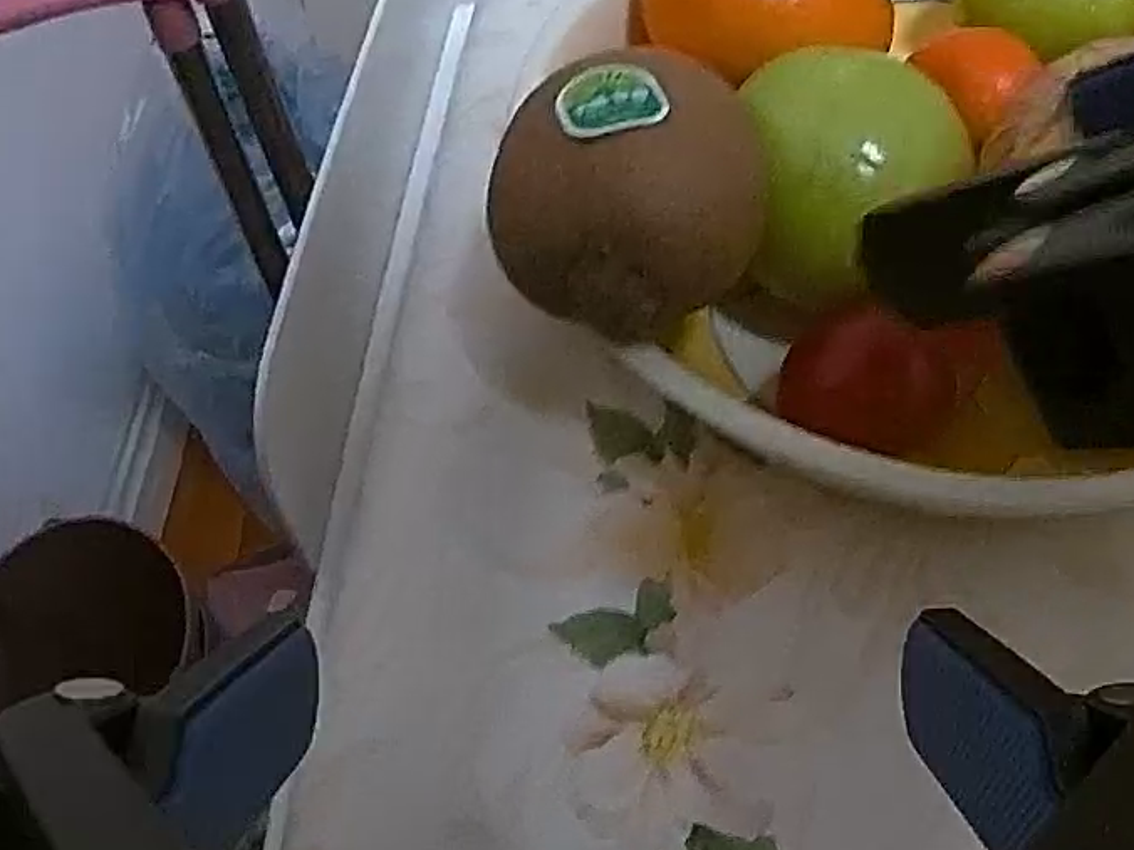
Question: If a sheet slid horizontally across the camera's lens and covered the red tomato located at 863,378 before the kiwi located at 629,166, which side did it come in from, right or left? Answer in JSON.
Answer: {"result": "right"}

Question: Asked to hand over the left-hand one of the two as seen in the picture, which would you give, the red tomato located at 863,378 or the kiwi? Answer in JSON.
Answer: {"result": "the kiwi"}

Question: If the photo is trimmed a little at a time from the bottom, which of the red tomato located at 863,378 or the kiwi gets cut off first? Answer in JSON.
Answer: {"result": "the red tomato"}

